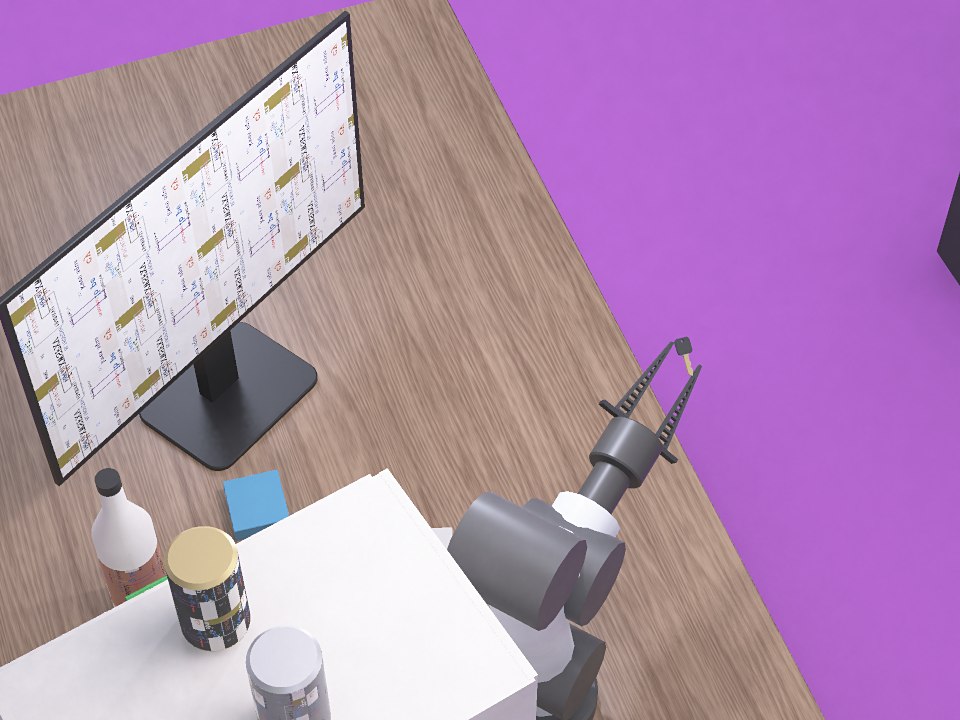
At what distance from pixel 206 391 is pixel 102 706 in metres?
0.972

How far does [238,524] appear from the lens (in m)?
2.545

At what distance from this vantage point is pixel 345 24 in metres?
2.438

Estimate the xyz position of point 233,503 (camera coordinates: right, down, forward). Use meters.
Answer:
(-0.333, 0.194, 2.565)

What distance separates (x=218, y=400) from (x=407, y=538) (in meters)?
0.900

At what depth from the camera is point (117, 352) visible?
7.865 feet

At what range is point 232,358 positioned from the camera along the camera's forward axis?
2665 millimetres

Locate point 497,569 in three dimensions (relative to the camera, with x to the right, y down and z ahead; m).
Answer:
(0.018, 0.217, 1.964)

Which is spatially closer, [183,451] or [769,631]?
[769,631]

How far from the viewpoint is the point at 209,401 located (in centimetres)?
268.5

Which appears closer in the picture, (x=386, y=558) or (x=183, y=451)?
(x=386, y=558)

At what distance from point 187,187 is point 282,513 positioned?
0.483 meters

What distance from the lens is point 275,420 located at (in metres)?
2.666

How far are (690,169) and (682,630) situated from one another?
186.1 centimetres

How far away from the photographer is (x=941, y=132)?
4.220 m

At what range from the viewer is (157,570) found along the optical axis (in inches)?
94.58

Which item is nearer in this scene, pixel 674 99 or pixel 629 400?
pixel 629 400
